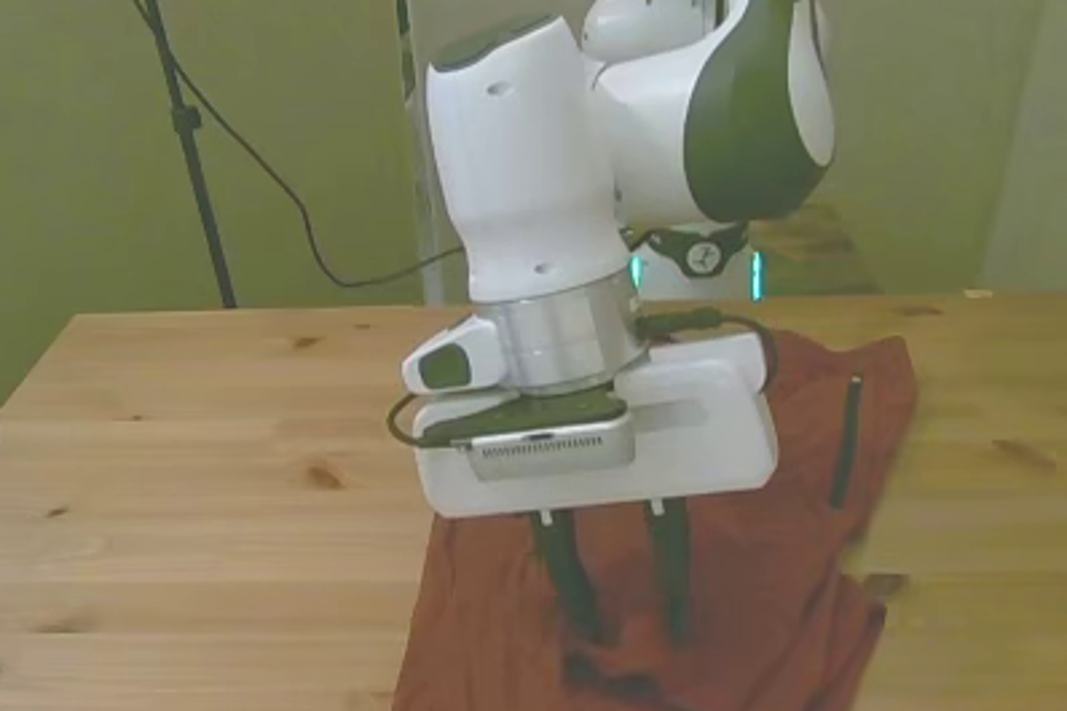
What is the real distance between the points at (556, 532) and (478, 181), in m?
0.207
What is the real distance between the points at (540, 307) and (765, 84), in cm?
15.4
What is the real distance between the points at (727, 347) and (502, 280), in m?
0.120
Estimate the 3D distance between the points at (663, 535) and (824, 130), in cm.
22.9
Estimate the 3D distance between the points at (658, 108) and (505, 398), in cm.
17.1
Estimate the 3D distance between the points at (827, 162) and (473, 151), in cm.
18.4
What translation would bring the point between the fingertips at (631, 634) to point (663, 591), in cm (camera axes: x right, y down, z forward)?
1.6, -3.1, -2.9
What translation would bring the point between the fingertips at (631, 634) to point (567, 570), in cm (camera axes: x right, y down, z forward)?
-3.8, -4.0, -1.4
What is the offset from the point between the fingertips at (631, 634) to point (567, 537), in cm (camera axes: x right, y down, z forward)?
-3.8, -5.9, -1.4
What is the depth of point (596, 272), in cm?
52.4
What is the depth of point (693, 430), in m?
0.545
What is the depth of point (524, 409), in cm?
57.1
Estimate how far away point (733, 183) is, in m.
0.528
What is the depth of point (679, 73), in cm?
54.0
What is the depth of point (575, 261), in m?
0.519
